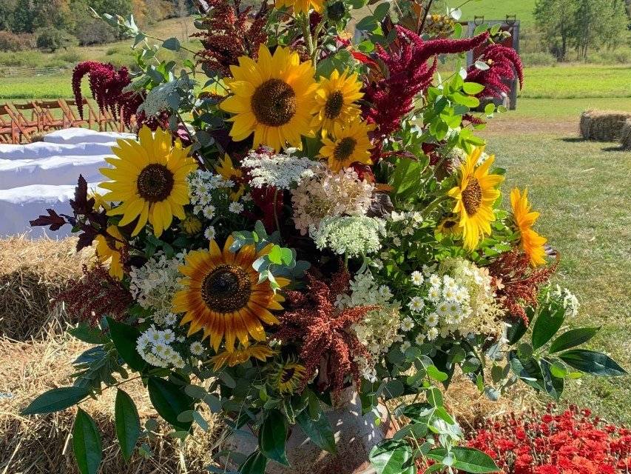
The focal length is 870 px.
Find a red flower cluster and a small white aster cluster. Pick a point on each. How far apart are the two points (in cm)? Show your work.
Red flower cluster: at (325, 332), depth ≈ 113.7 cm
Small white aster cluster: at (451, 303), depth ≈ 120.8 cm
Gap across the image ≈ 17.6 cm
Depth gap = 120.8 − 113.7 = 7.1 cm
Total distance = √(gap across the image² + depth gap²) = √(17.6² + 7.1²) = 19.0 cm
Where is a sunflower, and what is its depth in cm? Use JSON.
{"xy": [227, 295], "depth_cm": 116.9}
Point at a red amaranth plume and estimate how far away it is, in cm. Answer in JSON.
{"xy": [404, 75], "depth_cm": 119.3}
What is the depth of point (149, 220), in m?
1.24
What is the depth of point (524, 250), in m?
1.35
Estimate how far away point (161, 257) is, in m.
1.23
